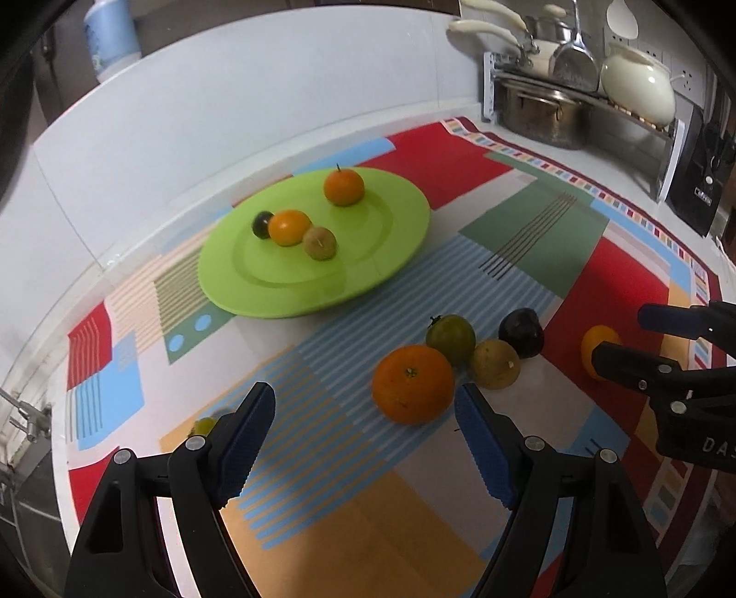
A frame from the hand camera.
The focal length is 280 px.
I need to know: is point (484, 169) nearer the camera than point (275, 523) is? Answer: No
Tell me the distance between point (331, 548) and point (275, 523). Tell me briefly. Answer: ~3.3 centimetres
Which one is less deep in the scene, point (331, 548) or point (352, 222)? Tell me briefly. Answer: Looks like point (331, 548).
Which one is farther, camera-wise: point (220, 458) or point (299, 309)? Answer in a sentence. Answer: My answer is point (299, 309).
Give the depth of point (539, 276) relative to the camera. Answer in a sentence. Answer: I'd say 18.8 centimetres.
